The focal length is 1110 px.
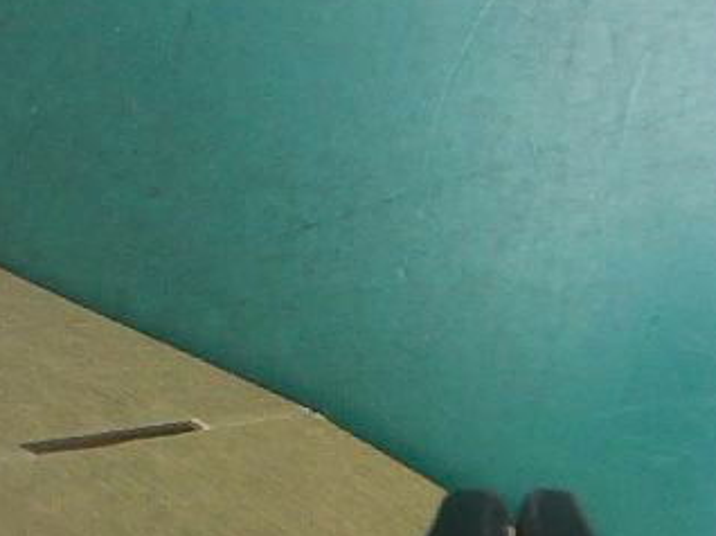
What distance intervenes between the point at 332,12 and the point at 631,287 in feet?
0.345

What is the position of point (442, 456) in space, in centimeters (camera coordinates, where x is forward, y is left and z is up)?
(28.8, -2.2, -4.9)

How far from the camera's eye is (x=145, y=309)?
0.311 meters

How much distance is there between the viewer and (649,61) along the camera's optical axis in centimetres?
27.0

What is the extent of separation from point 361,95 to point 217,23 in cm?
4.4

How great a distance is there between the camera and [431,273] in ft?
0.944

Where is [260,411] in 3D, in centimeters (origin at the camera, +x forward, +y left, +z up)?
(27.4, 2.3, -3.5)

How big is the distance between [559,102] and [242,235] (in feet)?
0.299

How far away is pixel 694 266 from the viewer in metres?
0.268

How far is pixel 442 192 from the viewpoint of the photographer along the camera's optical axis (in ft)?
0.939

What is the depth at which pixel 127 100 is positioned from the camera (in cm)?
31.0

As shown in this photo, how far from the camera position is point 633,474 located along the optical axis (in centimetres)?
27.3

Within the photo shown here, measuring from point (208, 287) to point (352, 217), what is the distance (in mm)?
44

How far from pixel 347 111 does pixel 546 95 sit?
5.2cm

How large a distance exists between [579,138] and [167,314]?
0.394 feet

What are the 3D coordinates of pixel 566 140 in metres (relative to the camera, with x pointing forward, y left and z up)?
(0.277, -0.052, 0.032)

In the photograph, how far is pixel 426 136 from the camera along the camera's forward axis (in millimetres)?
287

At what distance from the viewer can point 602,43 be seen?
0.273m
